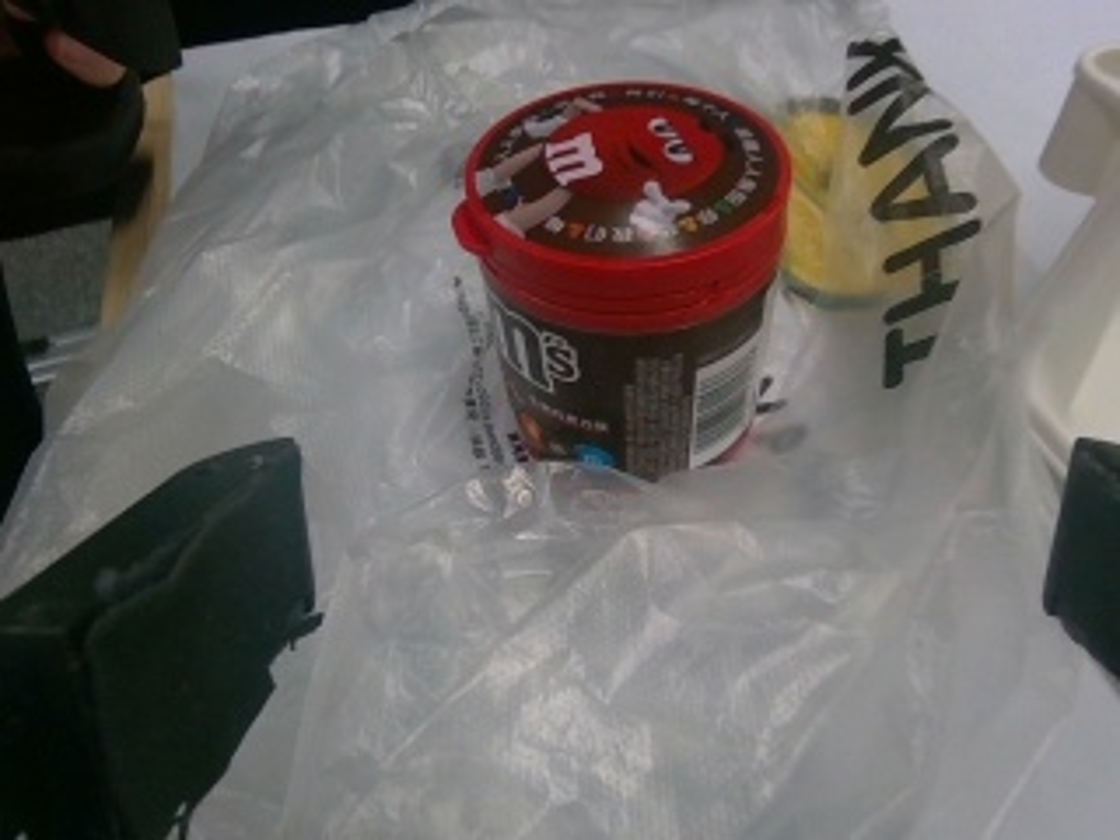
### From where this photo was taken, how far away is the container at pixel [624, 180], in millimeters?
139

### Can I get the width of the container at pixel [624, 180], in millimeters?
60

